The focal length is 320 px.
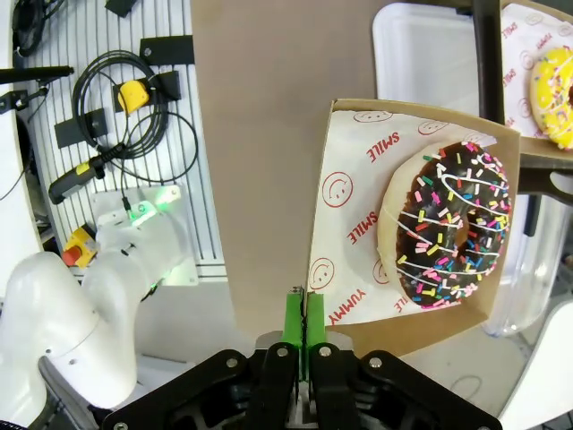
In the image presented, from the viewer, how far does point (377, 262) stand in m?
0.166

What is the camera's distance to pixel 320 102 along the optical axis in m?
0.439

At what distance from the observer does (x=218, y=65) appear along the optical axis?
0.425m

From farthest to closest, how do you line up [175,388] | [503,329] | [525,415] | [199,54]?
[525,415], [199,54], [503,329], [175,388]

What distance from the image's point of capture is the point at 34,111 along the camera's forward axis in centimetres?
58.7

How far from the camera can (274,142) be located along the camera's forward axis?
46.5 cm

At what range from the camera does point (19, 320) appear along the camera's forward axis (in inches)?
11.11

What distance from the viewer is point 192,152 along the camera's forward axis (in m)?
0.622

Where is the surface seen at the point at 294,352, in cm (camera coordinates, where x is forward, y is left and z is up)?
(10.4, -0.2, -4.4)

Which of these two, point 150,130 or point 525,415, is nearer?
point 150,130

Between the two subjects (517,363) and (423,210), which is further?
(517,363)

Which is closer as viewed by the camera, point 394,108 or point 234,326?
point 394,108

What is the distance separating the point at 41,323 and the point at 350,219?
0.381 metres

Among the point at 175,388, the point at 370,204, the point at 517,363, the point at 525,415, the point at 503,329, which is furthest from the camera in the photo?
the point at 517,363

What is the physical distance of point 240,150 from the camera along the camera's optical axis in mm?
471

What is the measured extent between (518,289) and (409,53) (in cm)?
35.3

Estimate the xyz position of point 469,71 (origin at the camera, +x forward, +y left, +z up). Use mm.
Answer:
(392, -271, 225)

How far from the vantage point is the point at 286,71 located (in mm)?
424

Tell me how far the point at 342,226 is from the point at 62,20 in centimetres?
80.3

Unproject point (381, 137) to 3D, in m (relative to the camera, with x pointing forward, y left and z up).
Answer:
(0.141, -0.043, 0.039)

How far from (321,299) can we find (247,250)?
1.342ft

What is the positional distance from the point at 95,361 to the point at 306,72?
49.4 centimetres

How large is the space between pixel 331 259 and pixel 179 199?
560 mm
